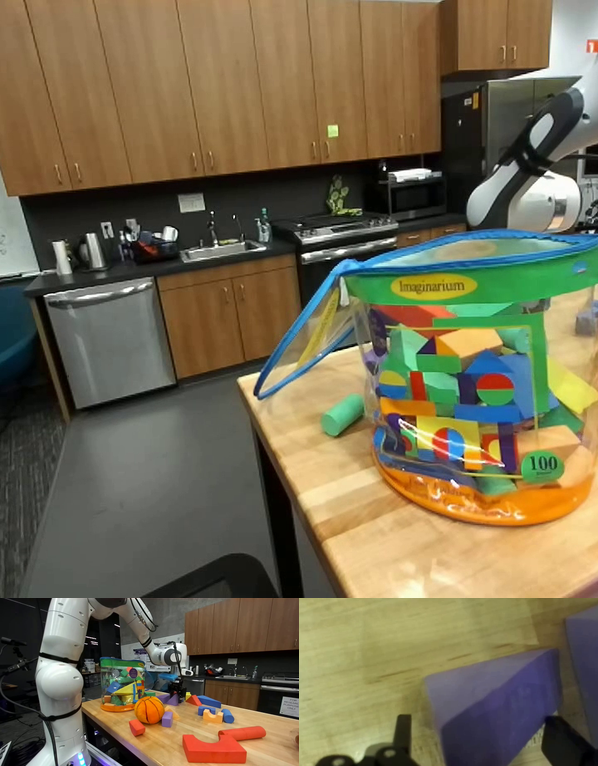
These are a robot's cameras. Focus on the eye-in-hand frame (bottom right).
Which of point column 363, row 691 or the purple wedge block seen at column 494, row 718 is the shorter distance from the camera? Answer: The purple wedge block seen at column 494, row 718 is in front.
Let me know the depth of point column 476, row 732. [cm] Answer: Depth: 12.3 cm.
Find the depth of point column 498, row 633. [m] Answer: 0.170 m or so.
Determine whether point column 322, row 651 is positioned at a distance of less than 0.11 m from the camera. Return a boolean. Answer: false
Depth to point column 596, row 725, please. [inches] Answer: The depth is 7.0 in.
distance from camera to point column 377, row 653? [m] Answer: The depth is 0.164 m.
